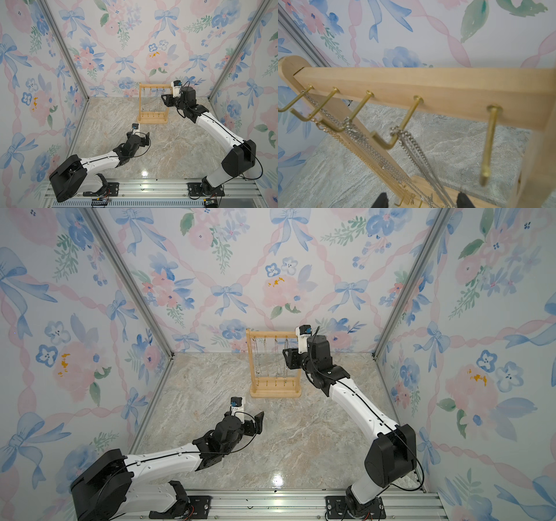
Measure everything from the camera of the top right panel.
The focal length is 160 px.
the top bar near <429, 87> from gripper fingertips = 6.3cm
